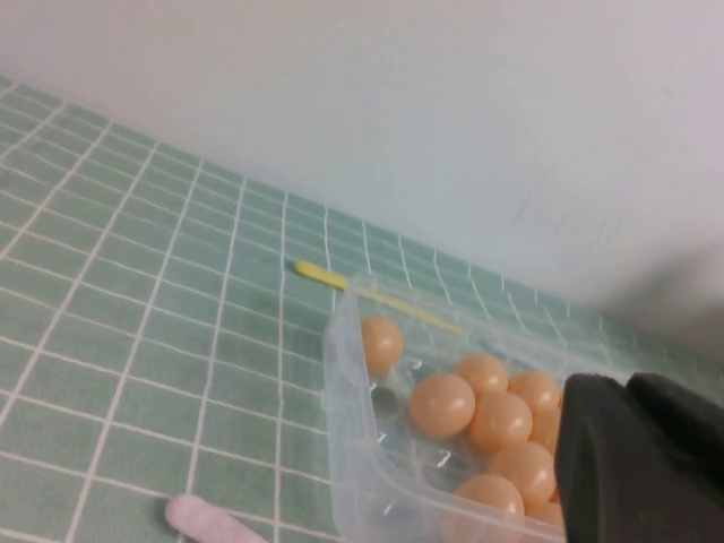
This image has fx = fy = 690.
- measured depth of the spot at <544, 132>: 81.0 centimeters
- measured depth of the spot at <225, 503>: 39.1 centimeters
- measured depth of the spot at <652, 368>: 87.0 centimeters
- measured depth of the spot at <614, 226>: 88.6 centimeters
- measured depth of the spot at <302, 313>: 60.6 centimeters
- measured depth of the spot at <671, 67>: 77.5 centimeters
